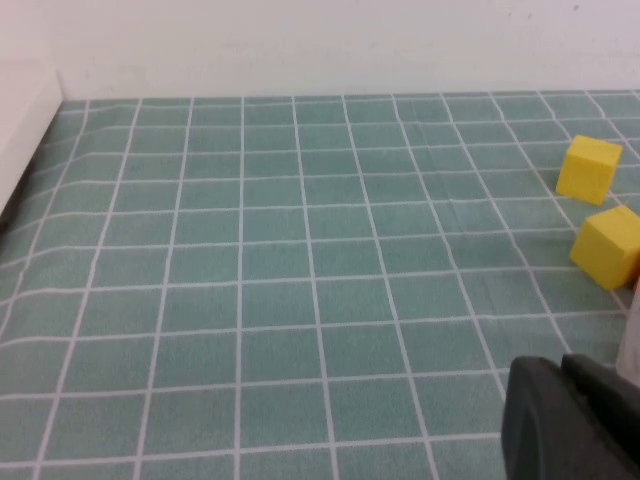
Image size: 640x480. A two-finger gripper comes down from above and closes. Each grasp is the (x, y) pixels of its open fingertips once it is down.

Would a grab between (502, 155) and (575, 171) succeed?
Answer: No

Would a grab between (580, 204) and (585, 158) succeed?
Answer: Yes

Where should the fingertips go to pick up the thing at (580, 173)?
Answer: [[547, 170], [622, 190]]

